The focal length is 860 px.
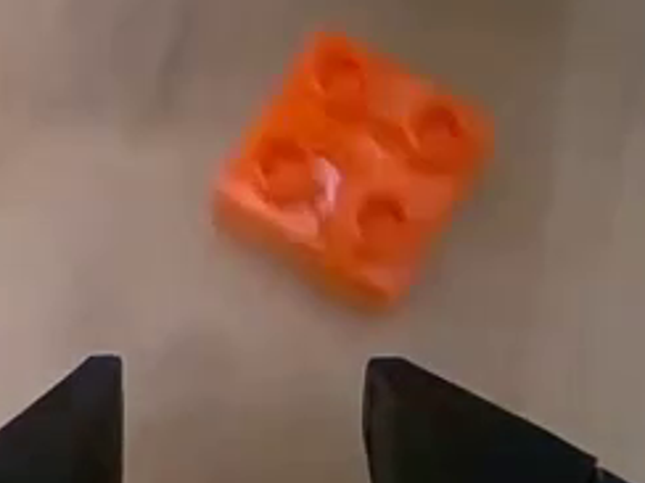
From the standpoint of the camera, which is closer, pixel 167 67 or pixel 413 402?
pixel 413 402

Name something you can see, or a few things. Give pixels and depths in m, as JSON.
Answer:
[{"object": "four-stud block", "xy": [352, 167], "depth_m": 0.135}]

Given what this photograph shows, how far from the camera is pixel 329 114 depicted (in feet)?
0.450

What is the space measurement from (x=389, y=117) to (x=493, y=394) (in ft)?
0.155

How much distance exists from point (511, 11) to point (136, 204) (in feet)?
0.245

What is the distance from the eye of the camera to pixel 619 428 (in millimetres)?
145

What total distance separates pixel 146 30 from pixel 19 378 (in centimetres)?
6.5

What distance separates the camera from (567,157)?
155mm

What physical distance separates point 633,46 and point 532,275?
0.046m

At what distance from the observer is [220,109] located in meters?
0.149

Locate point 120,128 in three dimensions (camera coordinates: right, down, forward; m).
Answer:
(-0.035, -0.020, 0.146)

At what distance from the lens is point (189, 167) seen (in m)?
0.146

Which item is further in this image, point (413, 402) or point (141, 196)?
point (141, 196)

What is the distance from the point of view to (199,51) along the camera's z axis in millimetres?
151

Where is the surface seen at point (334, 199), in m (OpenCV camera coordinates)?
(0.001, -0.006, 0.134)

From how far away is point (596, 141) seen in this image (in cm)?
15.6

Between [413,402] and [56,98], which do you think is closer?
[413,402]

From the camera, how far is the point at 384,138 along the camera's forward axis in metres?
0.137
